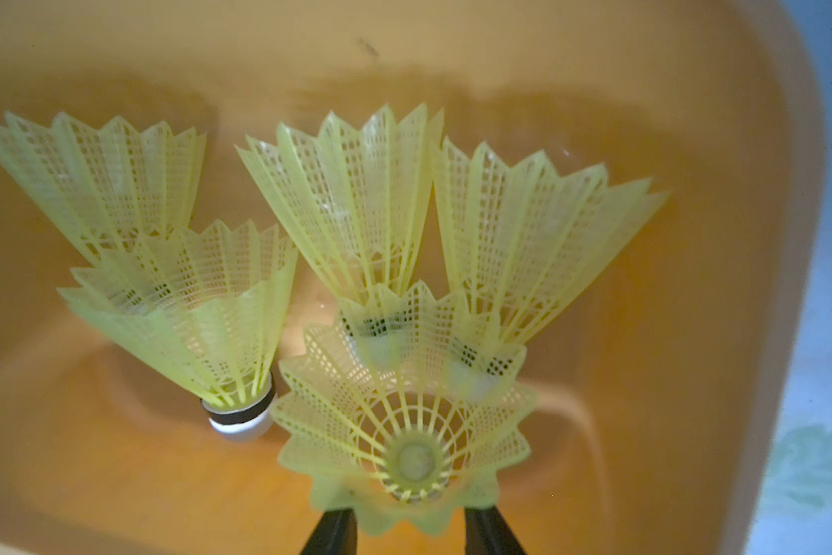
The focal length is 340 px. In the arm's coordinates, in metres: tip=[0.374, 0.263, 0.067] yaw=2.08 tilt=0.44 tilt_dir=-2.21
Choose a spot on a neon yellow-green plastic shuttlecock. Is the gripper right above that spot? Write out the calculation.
Neon yellow-green plastic shuttlecock: at (111, 180)
Spot straight below the gripper: (402, 504)
Error right in the image: about -0.101 m
Error up in the image: about 0.090 m
Image right, in the arm's axes = (cos(yaw), sin(yaw)) = (cos(2.08), sin(2.08)) = (-0.487, 0.873)
Image up, in the arm's axes = (-sin(yaw), cos(yaw)) = (-0.873, -0.487)
Move = error right * image right + error up * image up = -0.101 * (-0.487, 0.873) + 0.090 * (-0.873, -0.487) = (-0.029, -0.132) m
Target = tip + move = (0.374, 0.263) + (-0.029, -0.132) = (0.345, 0.131) m
Distance to move = sqrt((-0.029)^2 + (-0.132)^2) = 0.135 m
Lined up (within 0.02 m)? 0.135 >= 0.02, so no
